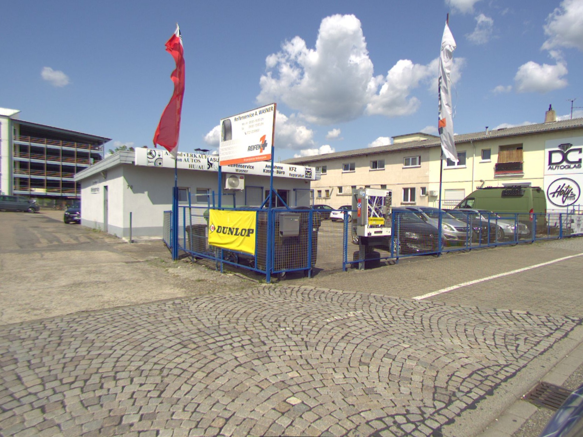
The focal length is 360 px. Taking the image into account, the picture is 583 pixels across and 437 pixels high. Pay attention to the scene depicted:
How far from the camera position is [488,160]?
3016cm

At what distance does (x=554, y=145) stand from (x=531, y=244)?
16.6 metres

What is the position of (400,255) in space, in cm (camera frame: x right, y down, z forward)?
(329, 109, 1095)

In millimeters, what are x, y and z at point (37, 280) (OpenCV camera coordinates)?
(-4670, 1103, 6690)

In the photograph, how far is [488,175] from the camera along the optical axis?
3022cm

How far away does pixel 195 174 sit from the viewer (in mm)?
15456

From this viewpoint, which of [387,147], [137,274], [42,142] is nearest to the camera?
[137,274]

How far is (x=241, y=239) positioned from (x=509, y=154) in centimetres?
2875

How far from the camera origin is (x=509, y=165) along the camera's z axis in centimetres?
2879

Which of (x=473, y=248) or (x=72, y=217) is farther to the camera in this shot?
(x=72, y=217)

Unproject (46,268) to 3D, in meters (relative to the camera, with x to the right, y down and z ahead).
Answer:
(-5.53, 1.08, 8.19)

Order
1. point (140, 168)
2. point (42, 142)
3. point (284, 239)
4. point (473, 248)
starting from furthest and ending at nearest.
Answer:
1. point (42, 142)
2. point (140, 168)
3. point (473, 248)
4. point (284, 239)

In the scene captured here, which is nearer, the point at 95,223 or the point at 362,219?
the point at 362,219

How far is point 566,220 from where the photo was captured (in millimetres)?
21713

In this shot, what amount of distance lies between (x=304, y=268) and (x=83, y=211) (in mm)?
16603

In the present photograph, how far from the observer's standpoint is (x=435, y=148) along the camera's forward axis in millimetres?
34465

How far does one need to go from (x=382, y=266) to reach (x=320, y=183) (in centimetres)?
3809

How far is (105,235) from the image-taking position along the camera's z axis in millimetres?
14714

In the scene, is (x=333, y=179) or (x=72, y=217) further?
(x=333, y=179)

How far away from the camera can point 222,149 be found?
793cm

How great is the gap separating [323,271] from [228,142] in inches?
136

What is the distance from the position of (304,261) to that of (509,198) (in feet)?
52.6

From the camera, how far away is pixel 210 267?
8739 mm
